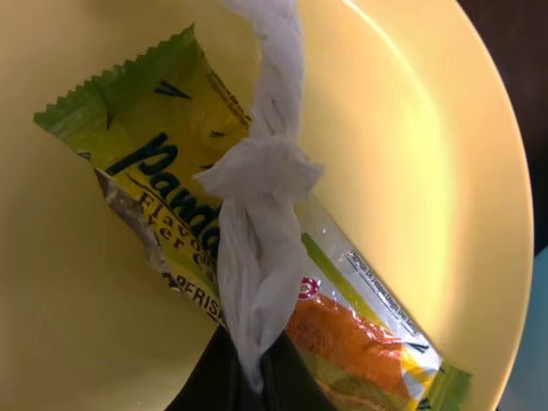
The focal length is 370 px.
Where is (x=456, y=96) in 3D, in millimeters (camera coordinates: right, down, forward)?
(56, -34, 118)

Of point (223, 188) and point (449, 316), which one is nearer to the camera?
point (223, 188)

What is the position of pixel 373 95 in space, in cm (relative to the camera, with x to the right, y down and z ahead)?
(3.1, -3.5, 12.0)

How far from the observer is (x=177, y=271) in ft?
0.301

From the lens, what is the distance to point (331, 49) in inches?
4.51

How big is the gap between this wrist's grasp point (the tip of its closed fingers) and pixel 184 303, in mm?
20

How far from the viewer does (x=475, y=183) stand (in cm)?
12.2

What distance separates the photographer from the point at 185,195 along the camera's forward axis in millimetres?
94

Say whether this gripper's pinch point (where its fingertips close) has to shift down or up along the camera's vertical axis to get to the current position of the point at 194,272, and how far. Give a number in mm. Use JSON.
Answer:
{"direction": "up", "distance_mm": 17}

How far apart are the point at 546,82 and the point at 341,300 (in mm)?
125

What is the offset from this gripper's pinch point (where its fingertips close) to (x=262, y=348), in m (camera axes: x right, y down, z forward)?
(0.006, -0.005, -0.019)

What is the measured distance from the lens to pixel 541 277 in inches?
5.44

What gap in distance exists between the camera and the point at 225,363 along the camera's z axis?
2.74 inches

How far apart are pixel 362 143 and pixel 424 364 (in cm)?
7.1

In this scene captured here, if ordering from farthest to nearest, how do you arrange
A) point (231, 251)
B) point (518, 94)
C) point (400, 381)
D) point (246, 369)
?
point (518, 94), point (400, 381), point (231, 251), point (246, 369)

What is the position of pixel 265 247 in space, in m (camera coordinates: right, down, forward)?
(-0.002, 0.010, 0.094)

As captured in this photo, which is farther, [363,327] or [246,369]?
[363,327]

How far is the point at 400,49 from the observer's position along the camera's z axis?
0.117 m

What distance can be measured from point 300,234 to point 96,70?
72 millimetres

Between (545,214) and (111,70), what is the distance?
16.5 cm

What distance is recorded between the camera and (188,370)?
103mm

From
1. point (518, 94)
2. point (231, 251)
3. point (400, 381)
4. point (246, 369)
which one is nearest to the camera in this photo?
point (246, 369)

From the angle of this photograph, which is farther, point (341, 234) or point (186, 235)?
point (341, 234)

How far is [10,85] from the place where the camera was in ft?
0.287

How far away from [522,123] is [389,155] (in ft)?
0.217

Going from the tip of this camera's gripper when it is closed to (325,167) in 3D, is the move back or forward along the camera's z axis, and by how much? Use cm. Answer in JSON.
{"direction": "forward", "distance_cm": 2.2}
